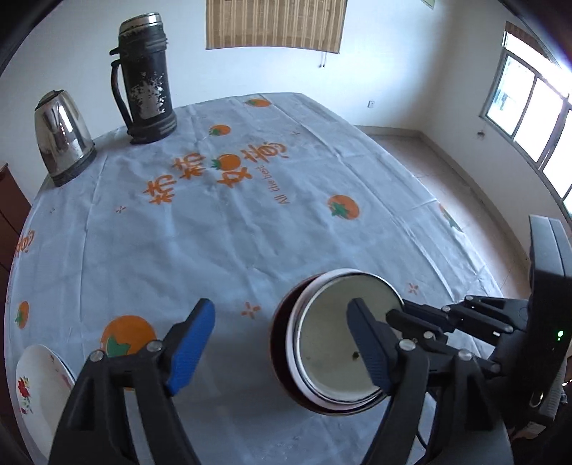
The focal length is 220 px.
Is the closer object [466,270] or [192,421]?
[192,421]

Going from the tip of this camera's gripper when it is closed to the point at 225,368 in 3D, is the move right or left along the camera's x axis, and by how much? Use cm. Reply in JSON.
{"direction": "left", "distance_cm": 5.4}

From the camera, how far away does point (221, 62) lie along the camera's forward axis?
120.1 centimetres

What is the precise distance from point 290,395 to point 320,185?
31.7 centimetres

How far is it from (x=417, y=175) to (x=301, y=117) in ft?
6.71

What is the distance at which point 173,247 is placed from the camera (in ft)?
0.88

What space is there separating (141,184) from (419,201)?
54.1 centimetres

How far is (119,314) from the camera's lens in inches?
8.08

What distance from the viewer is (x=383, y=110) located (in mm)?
2113

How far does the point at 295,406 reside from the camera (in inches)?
6.87

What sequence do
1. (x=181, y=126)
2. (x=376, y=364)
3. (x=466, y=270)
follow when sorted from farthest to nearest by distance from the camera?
(x=181, y=126), (x=466, y=270), (x=376, y=364)

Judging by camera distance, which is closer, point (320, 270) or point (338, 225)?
point (320, 270)

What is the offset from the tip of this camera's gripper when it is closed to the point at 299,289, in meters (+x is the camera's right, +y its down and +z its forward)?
(0.016, 0.003, 0.050)

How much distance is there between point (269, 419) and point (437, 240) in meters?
0.38

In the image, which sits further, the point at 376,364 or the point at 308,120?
the point at 308,120

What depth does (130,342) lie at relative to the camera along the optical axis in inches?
7.44

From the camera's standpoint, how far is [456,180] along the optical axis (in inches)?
82.66

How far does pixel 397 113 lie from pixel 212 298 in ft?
10.29

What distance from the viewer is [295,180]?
363 millimetres

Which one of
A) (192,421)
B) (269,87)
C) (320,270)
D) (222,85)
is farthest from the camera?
(269,87)

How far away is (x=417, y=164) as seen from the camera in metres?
2.10

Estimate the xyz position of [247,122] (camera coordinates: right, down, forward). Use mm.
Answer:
(-83, -312, 491)

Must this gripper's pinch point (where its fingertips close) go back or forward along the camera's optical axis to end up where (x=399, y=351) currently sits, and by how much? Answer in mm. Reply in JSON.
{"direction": "back", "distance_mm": 60}

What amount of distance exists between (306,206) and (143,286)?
10.08 inches

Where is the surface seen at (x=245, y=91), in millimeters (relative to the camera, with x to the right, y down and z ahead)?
(-290, -1287, 1493)

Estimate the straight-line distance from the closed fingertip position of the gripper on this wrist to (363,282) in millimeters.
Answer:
88

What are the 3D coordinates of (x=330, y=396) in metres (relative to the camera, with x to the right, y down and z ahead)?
(0.038, 0.113, 0.131)
